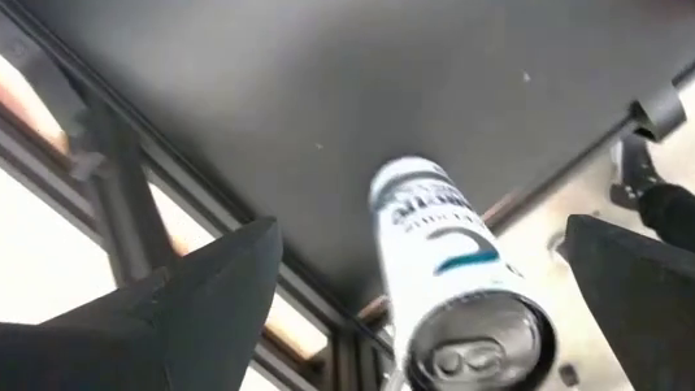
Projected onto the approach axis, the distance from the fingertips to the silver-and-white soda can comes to 2.4cm.
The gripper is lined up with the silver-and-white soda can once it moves 2.2cm to the right and 5.3cm down.
